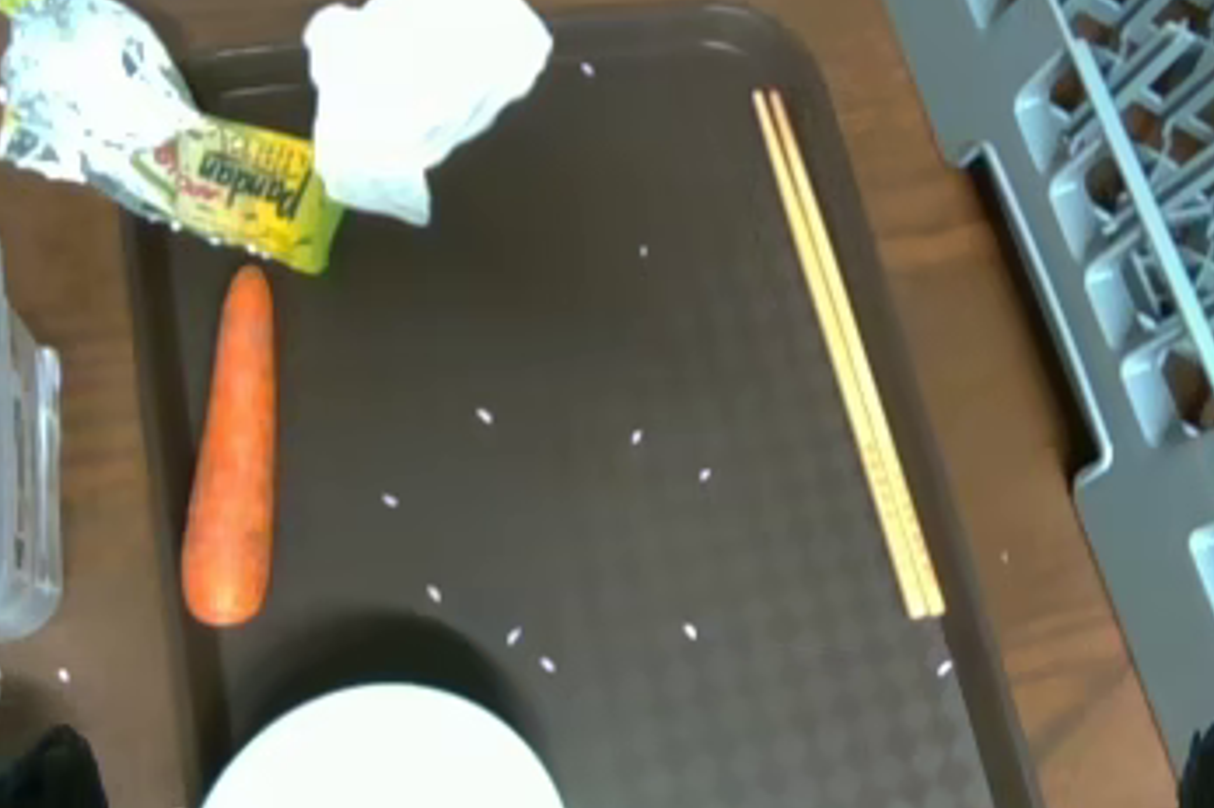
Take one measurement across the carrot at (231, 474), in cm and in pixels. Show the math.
Real size ≈ 13.4 cm
Opposite edges: (223, 625), (243, 269)
Size in the image = √((243 - 223)² + (625 - 269)²) = 357 px
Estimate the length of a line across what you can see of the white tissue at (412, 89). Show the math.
Real size ≈ 10.9 cm
Opposite edges: (315, 155), (530, 10)
Size in the image = √((530 - 315)² + (155 - 10)²) = 259 px
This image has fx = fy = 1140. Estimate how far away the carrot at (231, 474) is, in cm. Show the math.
Depth = focal length × real size / size in the image = 1140 × 13.4 / 357 = 42.8 cm
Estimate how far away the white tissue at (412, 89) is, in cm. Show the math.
Depth = focal length × real size / size in the image = 1140 × 10.9 / 259 = 48.0 cm
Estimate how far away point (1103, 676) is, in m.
0.465
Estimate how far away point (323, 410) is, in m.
0.437
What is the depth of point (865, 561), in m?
0.457
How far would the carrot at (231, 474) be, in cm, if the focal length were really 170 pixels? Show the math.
Depth = focal length × real size / size in the image = 170 × 13.4 / 357 = 6.4 cm
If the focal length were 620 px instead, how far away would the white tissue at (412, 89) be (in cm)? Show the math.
Depth = focal length × real size / size in the image = 620 × 10.9 / 259 = 26.1 cm
